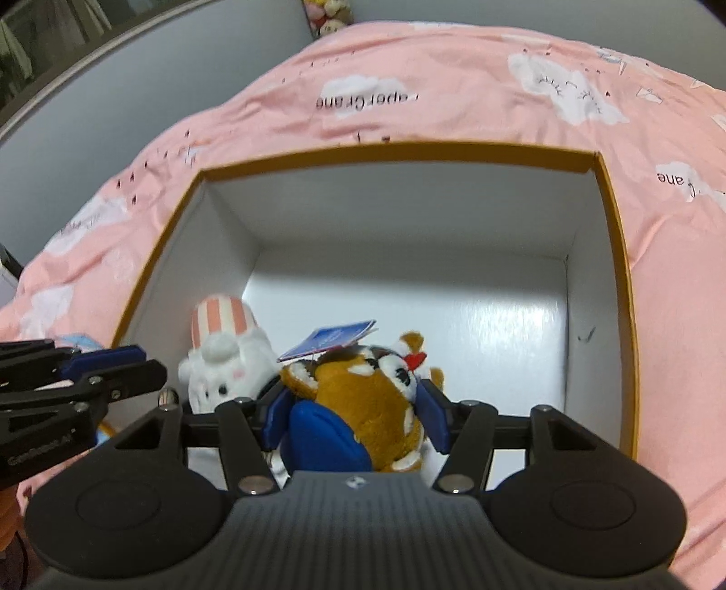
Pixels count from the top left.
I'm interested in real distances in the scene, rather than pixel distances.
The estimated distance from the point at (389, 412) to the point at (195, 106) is 1736 mm.
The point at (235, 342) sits 228 mm from the camera.
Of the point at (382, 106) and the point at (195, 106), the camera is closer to the point at (382, 106).
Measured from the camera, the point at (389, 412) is 123 mm away.
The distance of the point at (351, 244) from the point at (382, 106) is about 294 mm.
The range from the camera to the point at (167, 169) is 473 mm.
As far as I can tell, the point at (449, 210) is 231 mm from the camera.
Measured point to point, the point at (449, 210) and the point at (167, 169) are 481 mm apart.
